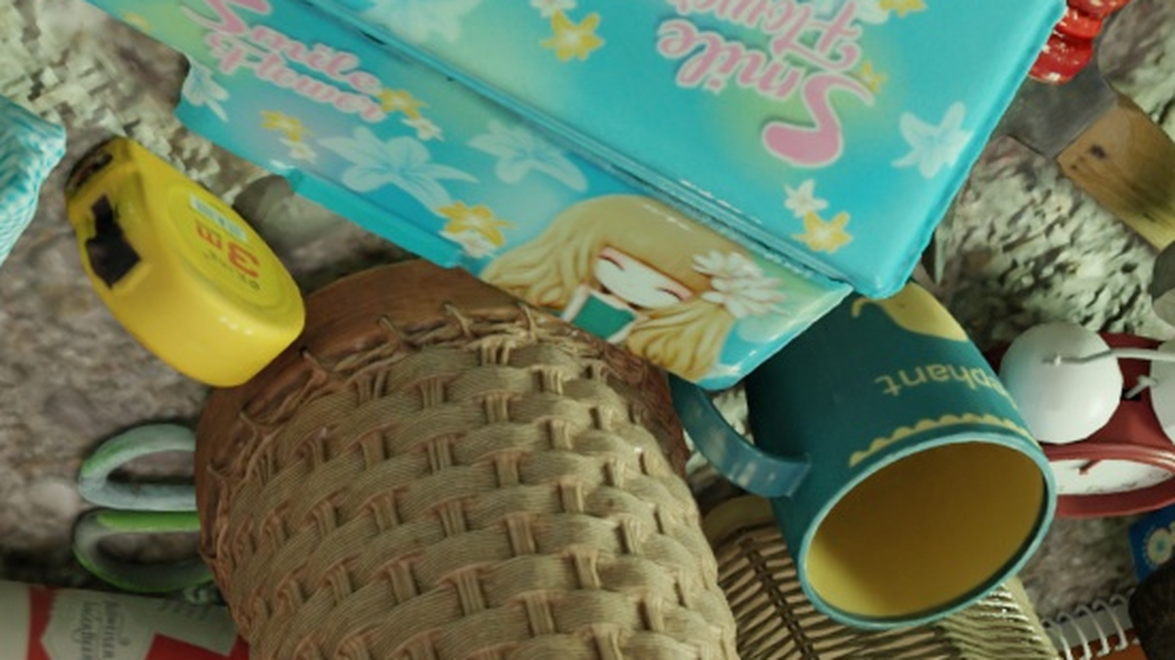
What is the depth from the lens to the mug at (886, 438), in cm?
61.4
